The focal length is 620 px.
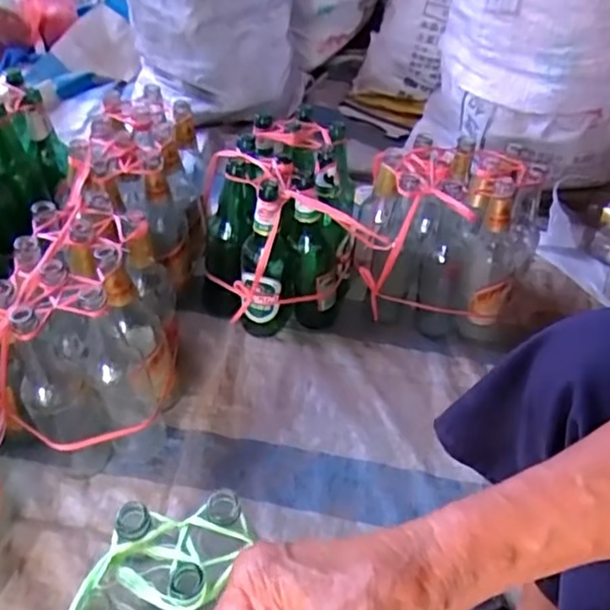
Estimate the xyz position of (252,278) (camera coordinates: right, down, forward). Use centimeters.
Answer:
(-7.3, -3.8, 86.5)

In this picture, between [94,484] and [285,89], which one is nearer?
[94,484]

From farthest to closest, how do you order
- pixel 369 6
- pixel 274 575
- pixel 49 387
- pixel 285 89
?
pixel 369 6, pixel 285 89, pixel 49 387, pixel 274 575

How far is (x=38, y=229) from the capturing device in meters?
0.71

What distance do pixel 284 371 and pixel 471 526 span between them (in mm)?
627

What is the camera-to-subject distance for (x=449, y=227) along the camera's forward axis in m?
0.90

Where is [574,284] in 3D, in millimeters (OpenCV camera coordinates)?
(463, -35, 1065)

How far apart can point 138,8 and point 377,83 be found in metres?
0.53

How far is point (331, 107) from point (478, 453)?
0.99 meters

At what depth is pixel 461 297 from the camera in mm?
953

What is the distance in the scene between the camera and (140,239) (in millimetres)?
738

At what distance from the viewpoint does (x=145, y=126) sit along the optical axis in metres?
0.90

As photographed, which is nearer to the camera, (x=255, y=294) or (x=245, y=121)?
(x=255, y=294)

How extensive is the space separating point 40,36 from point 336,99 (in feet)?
2.41

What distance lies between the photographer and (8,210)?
3.000ft

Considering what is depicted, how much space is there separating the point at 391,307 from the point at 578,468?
0.68 meters

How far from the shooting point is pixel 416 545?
0.915 ft

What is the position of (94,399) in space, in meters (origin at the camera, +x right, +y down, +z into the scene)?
(-0.240, 0.107, 0.703)

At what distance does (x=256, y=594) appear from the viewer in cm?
27.4

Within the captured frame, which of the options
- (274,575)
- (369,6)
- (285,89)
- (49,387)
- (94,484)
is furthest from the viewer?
(369,6)

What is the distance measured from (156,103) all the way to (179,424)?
49.6 centimetres

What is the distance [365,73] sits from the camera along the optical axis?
1381 mm

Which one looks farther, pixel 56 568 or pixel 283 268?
pixel 283 268
